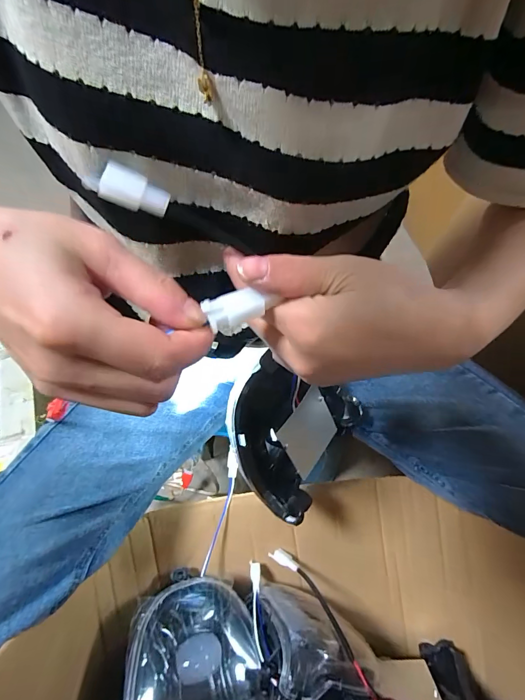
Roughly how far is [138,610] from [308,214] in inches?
15.28

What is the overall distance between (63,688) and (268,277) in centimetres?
39.9

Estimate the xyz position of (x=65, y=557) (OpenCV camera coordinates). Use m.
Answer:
(-0.164, 0.173, 0.295)

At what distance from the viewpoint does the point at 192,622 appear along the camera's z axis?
33.7cm

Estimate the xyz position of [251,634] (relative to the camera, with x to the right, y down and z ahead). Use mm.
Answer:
(-11, 275, 342)

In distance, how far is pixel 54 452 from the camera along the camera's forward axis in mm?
314

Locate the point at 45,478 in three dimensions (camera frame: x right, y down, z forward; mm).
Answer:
(-185, 109, 300)

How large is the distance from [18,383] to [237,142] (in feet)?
2.265

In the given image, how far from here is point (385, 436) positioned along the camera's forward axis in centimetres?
37.4

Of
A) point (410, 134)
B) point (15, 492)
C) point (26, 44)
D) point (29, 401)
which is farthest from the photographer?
point (29, 401)

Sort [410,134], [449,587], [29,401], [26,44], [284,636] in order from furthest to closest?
[29,401], [449,587], [284,636], [410,134], [26,44]

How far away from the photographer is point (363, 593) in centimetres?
42.4

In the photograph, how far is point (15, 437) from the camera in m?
0.618

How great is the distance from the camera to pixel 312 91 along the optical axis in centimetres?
15.8

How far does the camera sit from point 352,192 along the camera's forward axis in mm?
199

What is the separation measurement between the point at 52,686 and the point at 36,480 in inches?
6.67

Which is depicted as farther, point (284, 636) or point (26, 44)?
point (284, 636)

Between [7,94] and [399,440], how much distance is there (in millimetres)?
399

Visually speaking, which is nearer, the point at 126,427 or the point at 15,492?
the point at 15,492

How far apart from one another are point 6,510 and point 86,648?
175 millimetres

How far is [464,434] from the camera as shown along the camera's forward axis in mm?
319

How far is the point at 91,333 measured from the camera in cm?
11.9

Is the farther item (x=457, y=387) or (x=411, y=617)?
(x=411, y=617)
